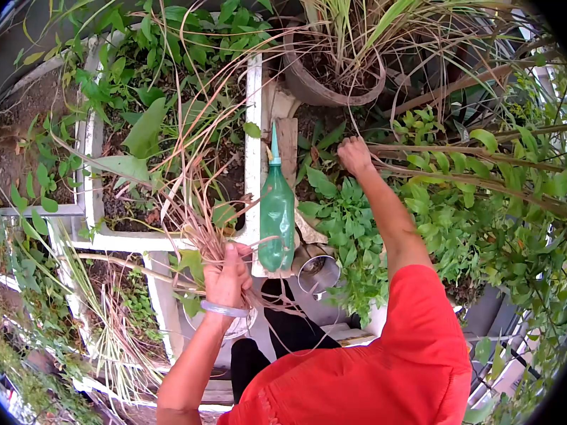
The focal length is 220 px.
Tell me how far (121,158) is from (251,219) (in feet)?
0.930

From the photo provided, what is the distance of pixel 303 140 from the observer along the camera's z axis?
60.7 centimetres

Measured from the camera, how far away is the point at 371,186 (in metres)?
0.411

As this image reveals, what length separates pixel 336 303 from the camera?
22.42 inches

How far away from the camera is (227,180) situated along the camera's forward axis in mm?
479

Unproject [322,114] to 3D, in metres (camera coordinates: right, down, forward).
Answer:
(0.132, -0.323, 0.663)

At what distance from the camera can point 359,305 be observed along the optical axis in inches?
21.06

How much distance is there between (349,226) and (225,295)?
37.2 cm

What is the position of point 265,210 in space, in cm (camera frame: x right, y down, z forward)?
(-4.6, -0.6, 55.0)

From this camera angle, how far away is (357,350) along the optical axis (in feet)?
0.816

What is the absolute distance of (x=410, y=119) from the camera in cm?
37.7

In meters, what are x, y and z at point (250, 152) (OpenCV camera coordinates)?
(-0.065, -0.119, 0.421)

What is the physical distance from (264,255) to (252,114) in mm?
349

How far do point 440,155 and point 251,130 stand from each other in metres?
0.368

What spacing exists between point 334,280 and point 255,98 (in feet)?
1.741

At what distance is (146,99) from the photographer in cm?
30.1

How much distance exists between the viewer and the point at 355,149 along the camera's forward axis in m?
0.478
